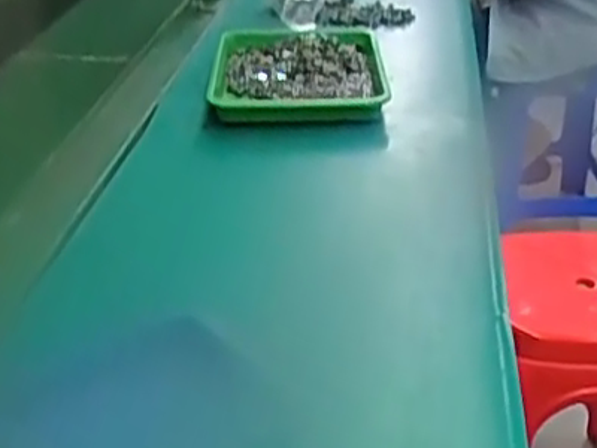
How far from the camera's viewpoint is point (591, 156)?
225.3 centimetres

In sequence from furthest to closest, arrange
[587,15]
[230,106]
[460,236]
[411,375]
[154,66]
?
[587,15]
[154,66]
[230,106]
[460,236]
[411,375]

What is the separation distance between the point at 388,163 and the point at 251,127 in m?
0.128

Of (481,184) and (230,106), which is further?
(230,106)

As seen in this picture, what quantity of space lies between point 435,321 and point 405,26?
601 mm

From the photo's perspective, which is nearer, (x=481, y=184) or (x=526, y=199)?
(x=481, y=184)

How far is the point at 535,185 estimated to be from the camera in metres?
2.236

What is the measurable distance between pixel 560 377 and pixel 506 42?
0.869 meters

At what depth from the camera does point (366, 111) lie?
815 mm

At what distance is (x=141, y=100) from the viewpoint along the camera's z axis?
90.4cm

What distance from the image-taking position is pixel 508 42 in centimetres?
179.0

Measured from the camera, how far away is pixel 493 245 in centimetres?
64.0

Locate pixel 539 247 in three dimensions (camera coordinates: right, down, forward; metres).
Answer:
(0.331, 0.032, 1.254)

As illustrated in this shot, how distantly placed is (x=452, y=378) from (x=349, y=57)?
0.505 meters

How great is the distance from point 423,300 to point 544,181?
6.016 feet

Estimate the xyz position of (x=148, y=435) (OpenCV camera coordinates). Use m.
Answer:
(-0.076, 0.106, 0.462)

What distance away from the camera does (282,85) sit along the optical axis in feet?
2.953

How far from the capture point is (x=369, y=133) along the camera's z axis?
2.642 ft

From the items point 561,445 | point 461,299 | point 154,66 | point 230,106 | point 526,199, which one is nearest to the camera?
point 461,299

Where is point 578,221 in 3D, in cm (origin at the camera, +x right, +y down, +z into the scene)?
(62.3, -0.5, 203.1)

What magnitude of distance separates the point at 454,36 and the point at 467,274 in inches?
20.38

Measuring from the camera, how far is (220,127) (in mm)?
805

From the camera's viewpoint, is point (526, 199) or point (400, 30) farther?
point (526, 199)
